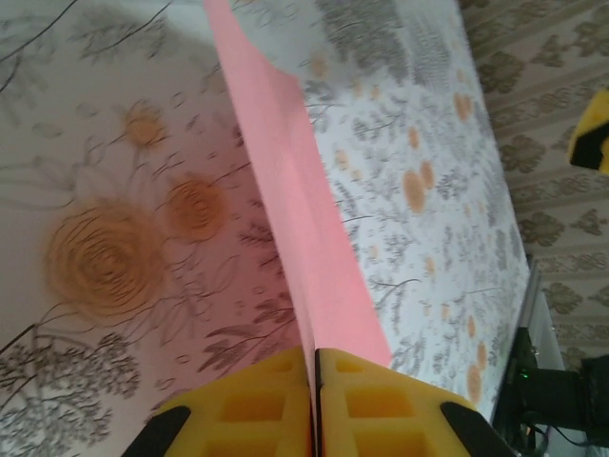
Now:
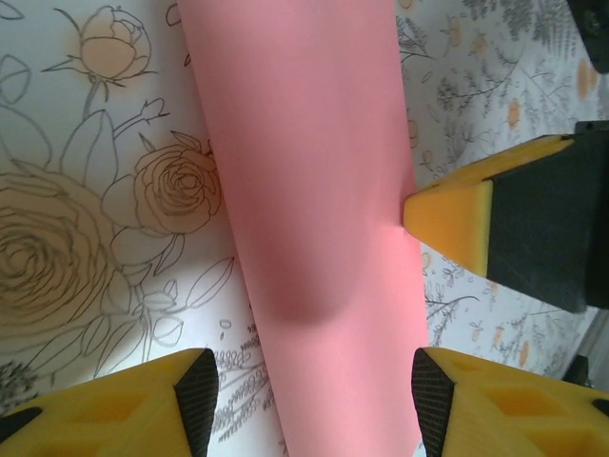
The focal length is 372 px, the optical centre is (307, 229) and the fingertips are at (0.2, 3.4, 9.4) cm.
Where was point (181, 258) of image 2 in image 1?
[204, 258]
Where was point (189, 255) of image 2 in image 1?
[208, 255]
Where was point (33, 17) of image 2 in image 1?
[102, 113]
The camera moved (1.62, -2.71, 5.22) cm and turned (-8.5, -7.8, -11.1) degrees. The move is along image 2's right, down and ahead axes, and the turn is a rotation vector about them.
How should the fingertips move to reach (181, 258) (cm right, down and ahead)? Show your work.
Same point in image 1: (204, 258)
Lens distortion: small
With the camera's turn undone = (204, 258) rotated by (8.5, 7.8, 11.1) degrees = (258, 188)
Disparity in x = 258 - 181 = 77 px
Pixels from centre = 258 - 307 = -49 px
Depth = (focal length * move right - pixels from centre * move ahead) / disparity = (372 * 1.62 - (-49) * 5.22) / 77 = (602.64 - (-255.78)) / 77 = 858.42 / 77 = 11.1 cm
Right of the camera = (x - centre x) * depth / focal length = (181 - 307) * 11.1 / 372 = -3.8 cm
Down from the camera = (y - centre y) * depth / focal length = (258 - 229) * 11.1 / 372 = 0.9 cm
From the fingertips = (right, down, depth) - fingertips = (-3.8, 0.9, 11.1) - (0.2, 3.4, 9.4) = (-4.0, -2.5, 1.7) cm
Between the fingers? no
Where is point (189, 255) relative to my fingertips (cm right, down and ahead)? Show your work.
Same point in image 1: (208, 255)
Lens distortion: small
With the camera's turn undone = (208, 255) rotated by (8.5, 7.8, 11.1) degrees = (262, 186)
Disparity in x = 262 - 189 = 73 px
Pixels from centre = 262 - 307 = -45 px
Depth = (focal length * move right - pixels from centre * move ahead) / disparity = (372 * 1.62 - (-45) * 5.22) / 73 = (602.64 - (-234.9)) / 73 = 837.54 / 73 = 11.5 cm
Right of the camera = (x - centre x) * depth / focal length = (189 - 307) * 11.5 / 372 = -3.6 cm
Down from the camera = (y - centre y) * depth / focal length = (255 - 229) * 11.5 / 372 = 0.8 cm
From the fingertips = (right, down, depth) - fingertips = (-3.6, 0.8, 11.5) - (0.2, 3.4, 9.4) = (-3.8, -2.6, 2.1) cm
Between the fingers? no
